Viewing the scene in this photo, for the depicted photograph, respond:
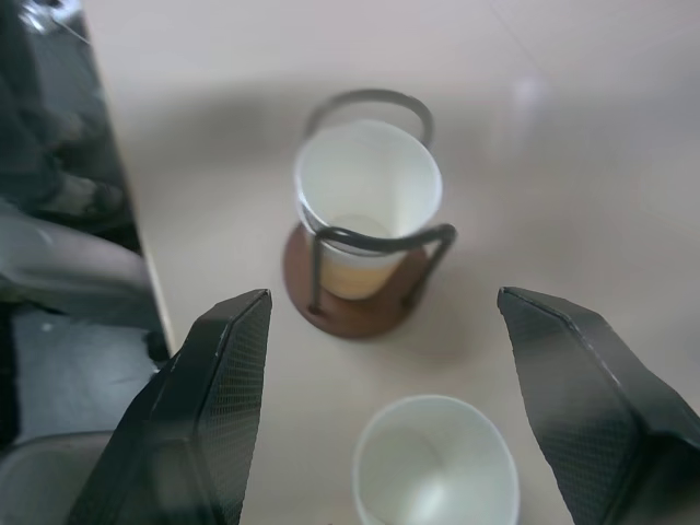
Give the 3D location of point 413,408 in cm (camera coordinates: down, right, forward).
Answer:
(7.3, 3.5, 21.7)

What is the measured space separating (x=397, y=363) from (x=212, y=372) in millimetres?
240

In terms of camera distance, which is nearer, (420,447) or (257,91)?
(420,447)

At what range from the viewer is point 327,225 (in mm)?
203

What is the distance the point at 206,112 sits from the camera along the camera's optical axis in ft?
1.20

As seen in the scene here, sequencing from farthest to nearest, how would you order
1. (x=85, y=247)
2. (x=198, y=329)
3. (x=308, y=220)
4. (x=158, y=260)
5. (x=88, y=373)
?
1. (x=88, y=373)
2. (x=85, y=247)
3. (x=158, y=260)
4. (x=308, y=220)
5. (x=198, y=329)

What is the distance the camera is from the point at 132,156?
0.34 metres

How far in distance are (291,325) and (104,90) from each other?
10.31 inches

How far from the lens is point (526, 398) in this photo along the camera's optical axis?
8.9cm

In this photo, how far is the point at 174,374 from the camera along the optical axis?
0.216 feet

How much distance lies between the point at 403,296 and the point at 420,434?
92 millimetres

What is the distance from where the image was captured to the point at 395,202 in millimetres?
263

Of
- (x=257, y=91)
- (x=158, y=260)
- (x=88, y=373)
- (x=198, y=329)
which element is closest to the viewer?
(x=198, y=329)

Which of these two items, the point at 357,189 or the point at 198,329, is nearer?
the point at 198,329

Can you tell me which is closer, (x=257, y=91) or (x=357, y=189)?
(x=357, y=189)

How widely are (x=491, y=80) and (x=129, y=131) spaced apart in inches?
13.09

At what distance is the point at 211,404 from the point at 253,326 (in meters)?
0.03

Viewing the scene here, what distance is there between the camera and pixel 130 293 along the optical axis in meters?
0.49

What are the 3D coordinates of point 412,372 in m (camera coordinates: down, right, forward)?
(0.074, 0.046, 0.292)

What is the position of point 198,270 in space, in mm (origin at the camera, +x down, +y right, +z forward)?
(6, -104, 308)

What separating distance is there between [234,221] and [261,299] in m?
0.24

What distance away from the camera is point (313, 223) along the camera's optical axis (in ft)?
0.71

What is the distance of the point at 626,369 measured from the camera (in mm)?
65
